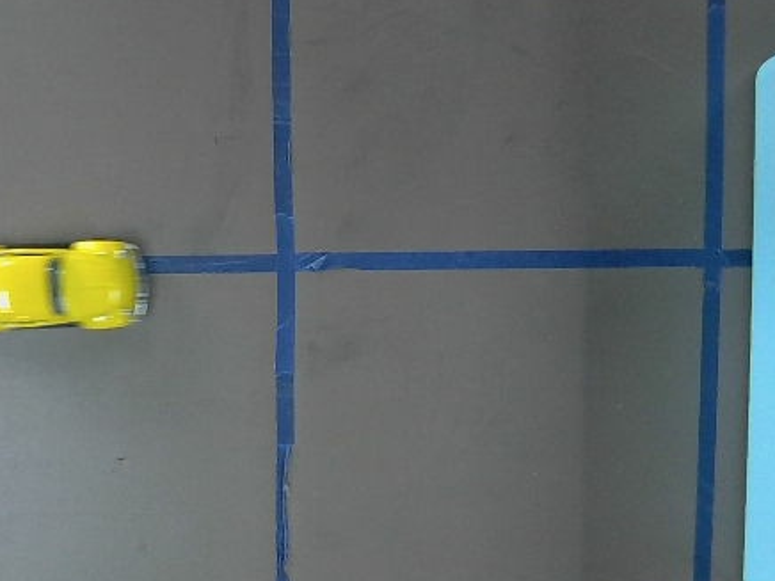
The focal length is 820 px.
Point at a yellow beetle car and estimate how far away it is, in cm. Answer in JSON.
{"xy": [89, 285], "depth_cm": 43.1}
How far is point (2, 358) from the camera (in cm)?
46.2
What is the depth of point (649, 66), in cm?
44.8
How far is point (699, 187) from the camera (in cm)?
45.3
